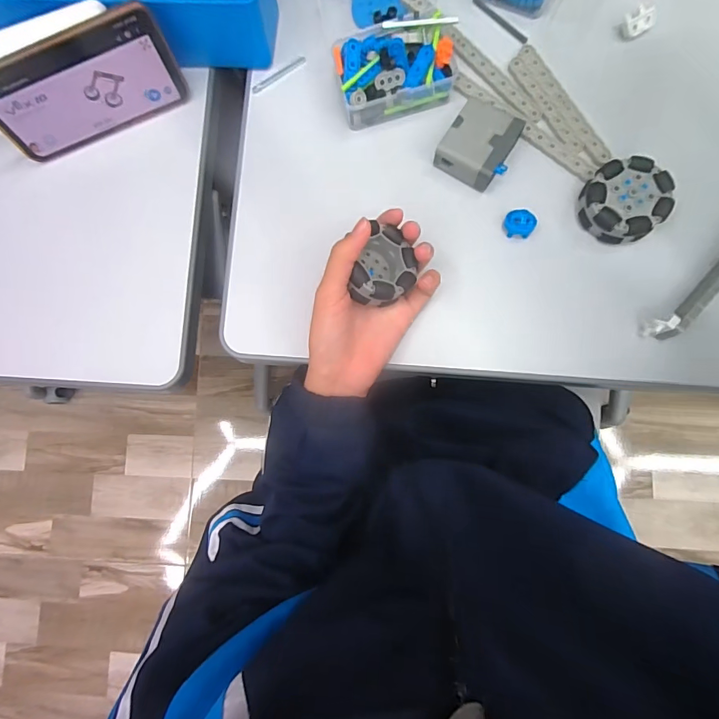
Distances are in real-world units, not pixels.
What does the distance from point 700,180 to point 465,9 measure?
0.807ft

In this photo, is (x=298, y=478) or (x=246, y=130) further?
(x=246, y=130)

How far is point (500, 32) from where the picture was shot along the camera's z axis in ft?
1.292

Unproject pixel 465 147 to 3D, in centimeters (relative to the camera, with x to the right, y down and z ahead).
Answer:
(8.3, -16.7, 35.5)

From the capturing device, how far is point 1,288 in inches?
30.66

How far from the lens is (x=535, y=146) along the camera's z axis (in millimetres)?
374

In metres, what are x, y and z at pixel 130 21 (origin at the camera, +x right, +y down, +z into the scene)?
(-0.179, -0.258, 0.330)

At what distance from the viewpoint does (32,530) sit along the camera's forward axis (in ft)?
2.930

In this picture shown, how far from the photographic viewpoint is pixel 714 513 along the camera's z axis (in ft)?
2.903

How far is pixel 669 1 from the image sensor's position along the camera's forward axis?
39.4 cm

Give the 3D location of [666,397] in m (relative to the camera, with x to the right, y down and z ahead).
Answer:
(0.671, 0.093, 0.957)

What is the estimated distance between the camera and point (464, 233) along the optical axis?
37.0 cm

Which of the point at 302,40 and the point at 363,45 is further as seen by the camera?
the point at 302,40

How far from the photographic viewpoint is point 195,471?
95.1 cm

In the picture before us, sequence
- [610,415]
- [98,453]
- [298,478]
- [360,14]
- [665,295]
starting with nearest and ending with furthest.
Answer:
[298,478] → [665,295] → [360,14] → [610,415] → [98,453]

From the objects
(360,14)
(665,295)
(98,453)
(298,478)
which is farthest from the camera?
(98,453)

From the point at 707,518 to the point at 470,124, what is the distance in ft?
3.251

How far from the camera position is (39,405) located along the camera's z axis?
3.200 ft

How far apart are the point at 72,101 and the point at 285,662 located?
1.509 feet

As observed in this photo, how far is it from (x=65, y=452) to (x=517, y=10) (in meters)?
1.162

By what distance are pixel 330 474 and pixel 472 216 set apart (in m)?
0.248

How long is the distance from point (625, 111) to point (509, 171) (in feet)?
0.363

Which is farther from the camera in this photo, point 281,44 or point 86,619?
point 86,619
